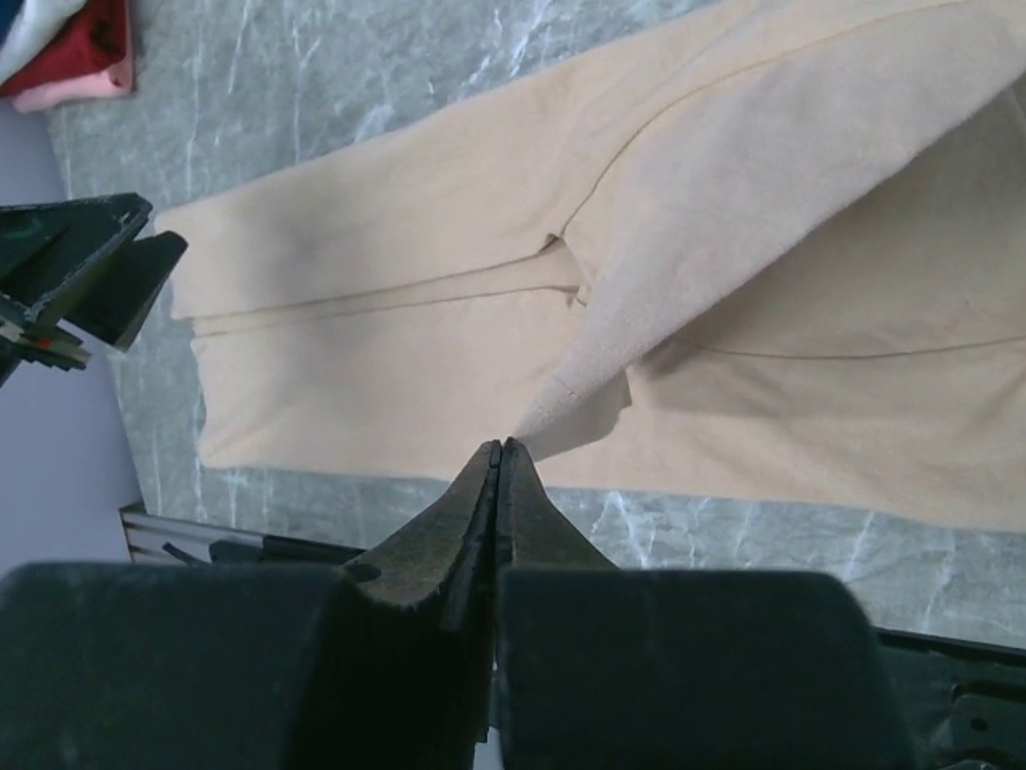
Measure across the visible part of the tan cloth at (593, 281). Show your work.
Physical size ≈ 23.0 cm
Edge pixels: (593, 52), (593, 485)
Size in the image = 485 - 52 = 433 px
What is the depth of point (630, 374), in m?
0.341
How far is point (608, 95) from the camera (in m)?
0.313
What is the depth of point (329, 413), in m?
0.484
